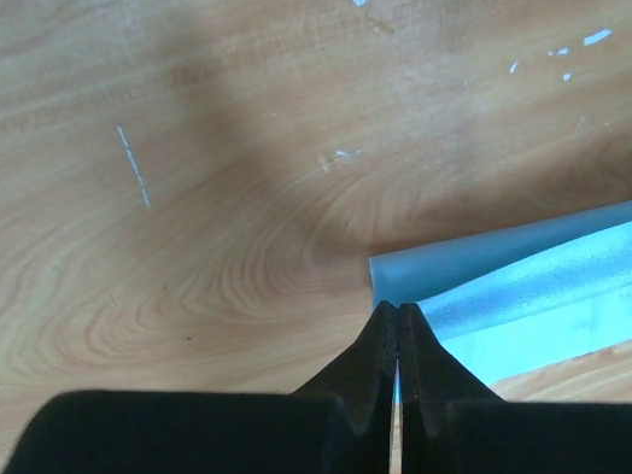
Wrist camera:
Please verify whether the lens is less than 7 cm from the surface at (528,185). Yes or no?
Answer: No.
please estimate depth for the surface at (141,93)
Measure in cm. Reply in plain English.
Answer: Measured from the camera, the surface at (141,93) is 13.4 cm away.
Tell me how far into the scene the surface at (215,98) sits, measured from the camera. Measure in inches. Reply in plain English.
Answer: Along the camera's viewing axis, the surface at (215,98) is 5.4 in out.
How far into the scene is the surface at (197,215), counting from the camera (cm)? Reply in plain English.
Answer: In this image, the depth of the surface at (197,215) is roughly 15.2 cm.
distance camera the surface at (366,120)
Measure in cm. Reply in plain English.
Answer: The surface at (366,120) has a depth from the camera of 14.4 cm.
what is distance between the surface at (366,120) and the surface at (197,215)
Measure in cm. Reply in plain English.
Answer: The actual distance between the surface at (366,120) and the surface at (197,215) is close to 5.4 cm.
